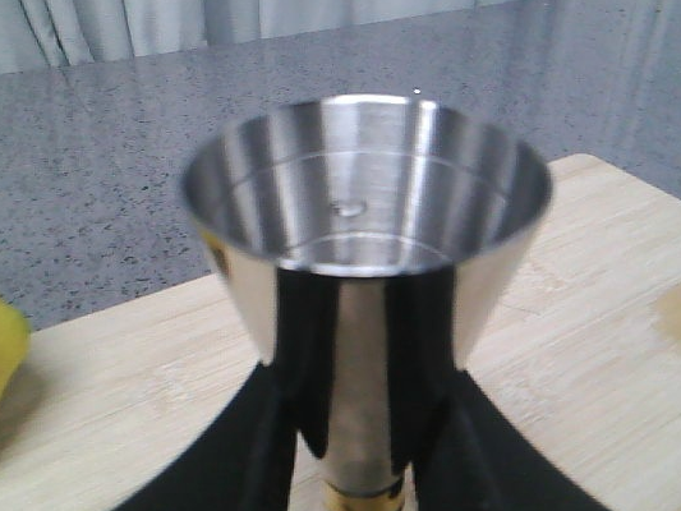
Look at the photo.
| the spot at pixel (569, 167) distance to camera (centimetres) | 32.0 |
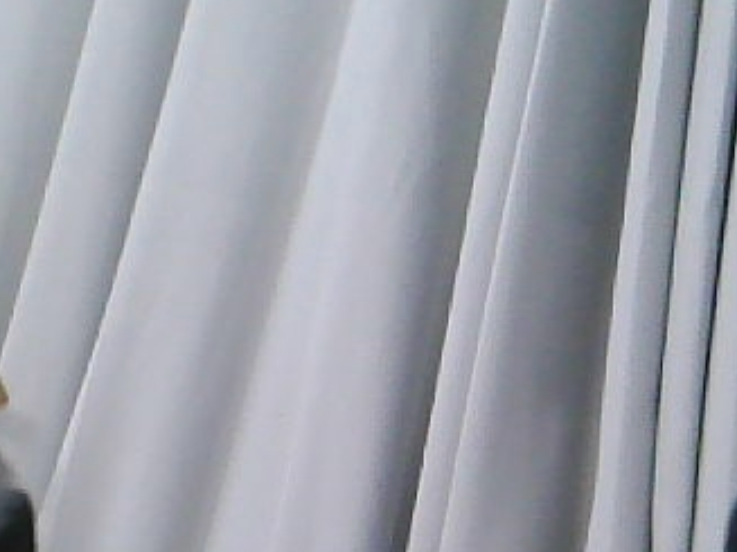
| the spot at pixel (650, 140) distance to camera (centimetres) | 63.4 |
